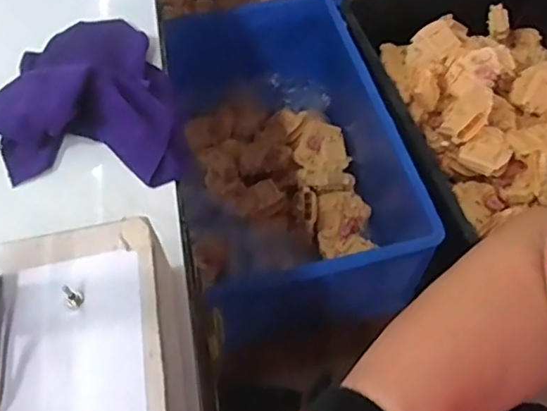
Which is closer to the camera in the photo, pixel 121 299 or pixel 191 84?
pixel 121 299

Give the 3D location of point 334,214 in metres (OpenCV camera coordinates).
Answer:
(0.101, 0.014, 0.944)

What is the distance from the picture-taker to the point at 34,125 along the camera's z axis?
420 mm

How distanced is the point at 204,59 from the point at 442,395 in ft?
2.87

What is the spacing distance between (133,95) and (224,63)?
64.1 centimetres

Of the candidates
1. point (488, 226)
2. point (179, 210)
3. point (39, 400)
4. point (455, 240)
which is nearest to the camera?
point (39, 400)

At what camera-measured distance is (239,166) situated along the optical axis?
39.85 inches

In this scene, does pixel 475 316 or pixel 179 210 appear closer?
pixel 475 316

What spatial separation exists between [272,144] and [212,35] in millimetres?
232

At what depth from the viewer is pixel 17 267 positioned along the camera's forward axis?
0.31 metres

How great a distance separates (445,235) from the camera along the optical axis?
737 mm

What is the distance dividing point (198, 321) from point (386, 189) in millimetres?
636

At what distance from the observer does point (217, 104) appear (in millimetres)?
1079

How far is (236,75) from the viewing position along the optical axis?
3.493ft

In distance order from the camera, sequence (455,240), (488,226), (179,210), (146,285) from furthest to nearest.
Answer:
(488,226), (455,240), (179,210), (146,285)

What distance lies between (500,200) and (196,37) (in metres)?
0.59

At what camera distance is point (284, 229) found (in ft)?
3.15

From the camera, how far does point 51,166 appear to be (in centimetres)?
43.6

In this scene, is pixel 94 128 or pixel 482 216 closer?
pixel 94 128

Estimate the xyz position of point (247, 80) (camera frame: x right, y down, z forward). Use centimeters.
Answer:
(-5.0, -24.1, 107.1)

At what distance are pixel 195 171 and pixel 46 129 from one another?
23.38 inches

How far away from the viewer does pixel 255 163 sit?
993mm

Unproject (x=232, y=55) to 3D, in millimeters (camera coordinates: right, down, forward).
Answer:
(-77, -282, 1045)
